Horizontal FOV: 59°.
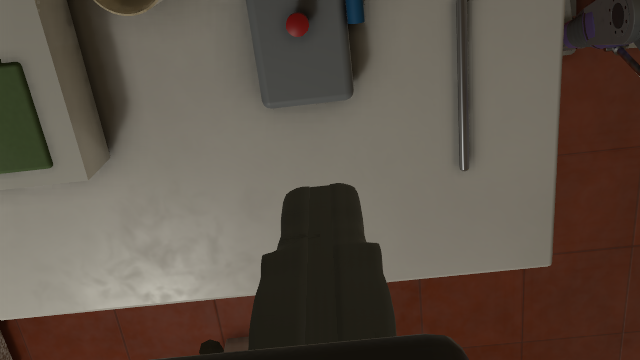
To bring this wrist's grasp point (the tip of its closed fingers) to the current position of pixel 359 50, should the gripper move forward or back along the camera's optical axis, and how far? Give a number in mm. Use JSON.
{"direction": "forward", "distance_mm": 324}

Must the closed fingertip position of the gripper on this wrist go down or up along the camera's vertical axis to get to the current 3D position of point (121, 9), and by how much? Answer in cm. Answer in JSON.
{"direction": "up", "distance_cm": 13.2}

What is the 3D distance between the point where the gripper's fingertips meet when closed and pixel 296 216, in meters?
0.023

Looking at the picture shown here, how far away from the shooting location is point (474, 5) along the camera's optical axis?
47.8 centimetres

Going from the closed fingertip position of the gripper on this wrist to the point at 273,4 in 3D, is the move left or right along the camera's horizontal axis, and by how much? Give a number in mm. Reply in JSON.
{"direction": "left", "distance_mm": 38}

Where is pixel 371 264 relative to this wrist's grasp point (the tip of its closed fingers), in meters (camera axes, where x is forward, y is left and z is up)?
(-0.047, -0.010, -0.009)

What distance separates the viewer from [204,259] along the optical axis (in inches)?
22.61

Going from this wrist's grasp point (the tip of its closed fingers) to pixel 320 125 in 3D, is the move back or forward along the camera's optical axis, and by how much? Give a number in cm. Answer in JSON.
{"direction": "forward", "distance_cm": 35.1}

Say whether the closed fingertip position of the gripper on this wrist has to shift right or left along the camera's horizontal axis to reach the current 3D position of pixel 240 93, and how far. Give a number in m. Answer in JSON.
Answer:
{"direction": "left", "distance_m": 0.072}

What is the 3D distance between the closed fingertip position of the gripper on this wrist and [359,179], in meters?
0.374

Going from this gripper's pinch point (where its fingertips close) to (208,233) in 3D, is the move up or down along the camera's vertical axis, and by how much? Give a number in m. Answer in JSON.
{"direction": "down", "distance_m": 0.044}

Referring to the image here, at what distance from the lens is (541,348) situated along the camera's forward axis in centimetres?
172.3

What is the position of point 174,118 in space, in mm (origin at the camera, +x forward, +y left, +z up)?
(516, 133, 56)

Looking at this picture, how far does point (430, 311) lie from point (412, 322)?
64 millimetres

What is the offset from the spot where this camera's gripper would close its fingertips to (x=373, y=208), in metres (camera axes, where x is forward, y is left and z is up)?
(0.384, -0.051, -0.019)

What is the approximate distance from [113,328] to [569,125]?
1.411m

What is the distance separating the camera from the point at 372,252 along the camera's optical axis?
0.411 feet

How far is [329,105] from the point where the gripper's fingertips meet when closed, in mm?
352

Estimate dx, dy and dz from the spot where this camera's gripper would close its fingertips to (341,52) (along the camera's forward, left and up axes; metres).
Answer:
(0.295, -0.017, 0.114)

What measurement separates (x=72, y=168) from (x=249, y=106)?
0.524 ft
